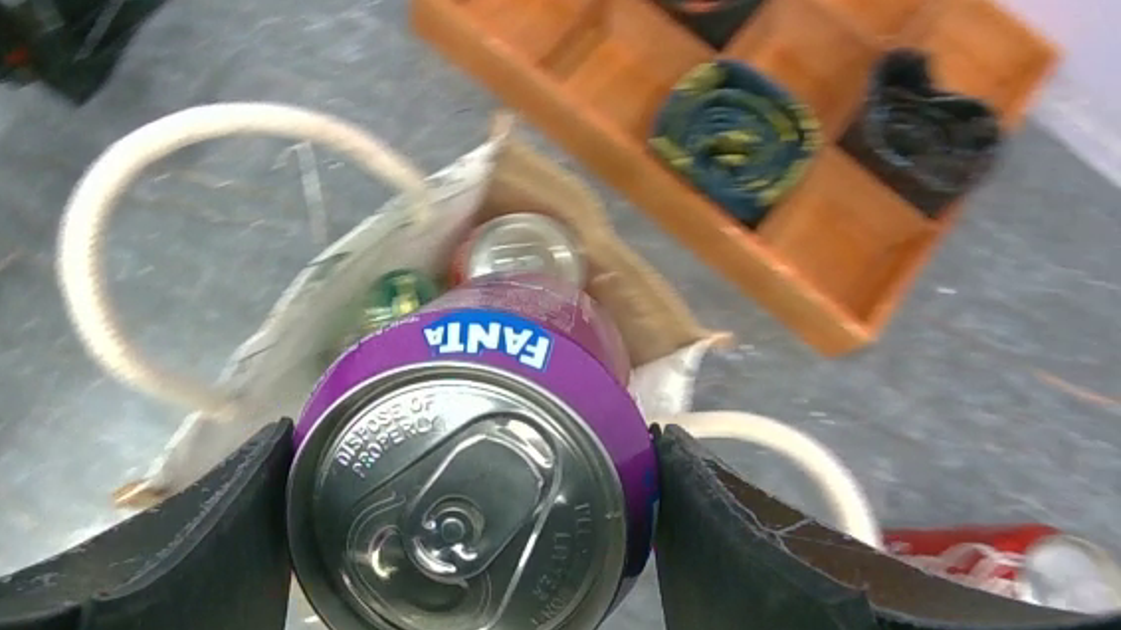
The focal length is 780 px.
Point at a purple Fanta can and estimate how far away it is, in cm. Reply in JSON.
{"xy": [476, 484], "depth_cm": 11.7}
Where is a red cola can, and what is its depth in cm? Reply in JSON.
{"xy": [1034, 563], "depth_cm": 35.8}
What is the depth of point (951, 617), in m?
0.06
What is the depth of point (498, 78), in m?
0.48
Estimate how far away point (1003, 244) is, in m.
0.52
